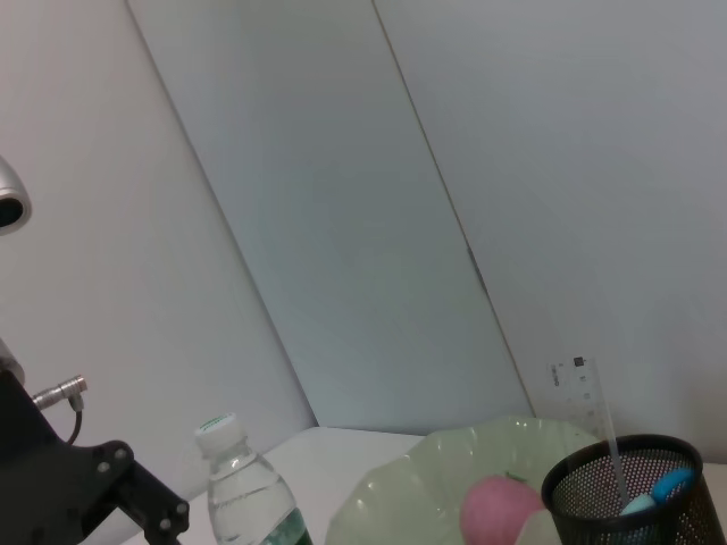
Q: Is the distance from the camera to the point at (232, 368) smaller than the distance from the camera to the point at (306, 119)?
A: No
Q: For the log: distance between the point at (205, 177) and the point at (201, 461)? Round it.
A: Roughly 39 centimetres
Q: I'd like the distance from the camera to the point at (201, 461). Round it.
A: Roughly 91 centimetres
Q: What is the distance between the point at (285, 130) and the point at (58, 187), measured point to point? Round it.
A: Roughly 30 centimetres
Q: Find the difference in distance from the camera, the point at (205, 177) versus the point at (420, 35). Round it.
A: Roughly 35 centimetres
